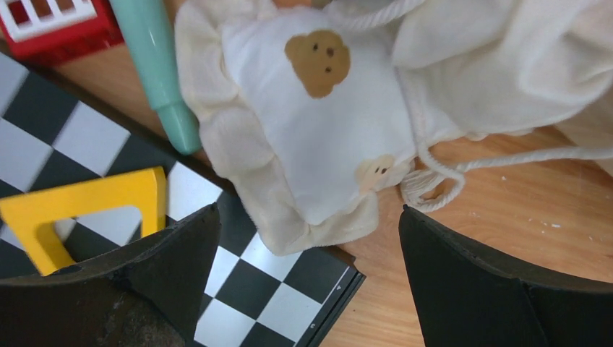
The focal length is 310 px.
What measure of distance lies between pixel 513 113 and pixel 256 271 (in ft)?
0.599

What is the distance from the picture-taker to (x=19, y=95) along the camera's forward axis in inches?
7.71

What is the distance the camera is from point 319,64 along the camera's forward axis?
18.9 centimetres

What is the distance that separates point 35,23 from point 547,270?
0.289 metres

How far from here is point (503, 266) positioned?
8.1 centimetres

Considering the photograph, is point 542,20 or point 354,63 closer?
point 542,20

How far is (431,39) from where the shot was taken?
0.129 m

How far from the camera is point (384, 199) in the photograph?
26.5 cm

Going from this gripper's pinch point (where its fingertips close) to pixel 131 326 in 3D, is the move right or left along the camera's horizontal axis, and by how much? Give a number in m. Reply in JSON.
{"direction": "left", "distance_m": 0.043}

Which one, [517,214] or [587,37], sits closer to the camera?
[587,37]

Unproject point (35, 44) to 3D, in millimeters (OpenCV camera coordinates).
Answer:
(-178, -85, 199)

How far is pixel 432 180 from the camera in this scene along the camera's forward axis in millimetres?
244

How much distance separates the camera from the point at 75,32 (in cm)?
20.3

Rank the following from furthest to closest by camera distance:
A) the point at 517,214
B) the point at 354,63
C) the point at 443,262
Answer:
the point at 517,214 > the point at 354,63 > the point at 443,262

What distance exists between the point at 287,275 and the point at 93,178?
0.482ft

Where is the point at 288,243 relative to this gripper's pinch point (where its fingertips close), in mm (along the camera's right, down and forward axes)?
(-14, 29, 63)

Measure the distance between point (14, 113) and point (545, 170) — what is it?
405mm

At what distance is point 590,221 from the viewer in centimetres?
28.4

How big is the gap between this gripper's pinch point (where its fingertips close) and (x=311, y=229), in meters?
0.058

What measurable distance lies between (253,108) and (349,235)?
105 mm

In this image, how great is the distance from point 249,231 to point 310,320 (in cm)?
8.2

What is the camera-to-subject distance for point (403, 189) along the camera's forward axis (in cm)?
26.0

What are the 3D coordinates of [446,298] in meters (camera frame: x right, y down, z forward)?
(0.042, 0.038, 0.098)

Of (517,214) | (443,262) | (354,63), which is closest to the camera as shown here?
(443,262)

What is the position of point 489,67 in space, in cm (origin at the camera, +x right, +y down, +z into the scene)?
(7.1, -4.4, 12.4)

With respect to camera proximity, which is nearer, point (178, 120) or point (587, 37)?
point (587, 37)

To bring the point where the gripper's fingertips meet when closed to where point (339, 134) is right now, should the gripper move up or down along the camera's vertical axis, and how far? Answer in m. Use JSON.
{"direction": "up", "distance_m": 0.044}
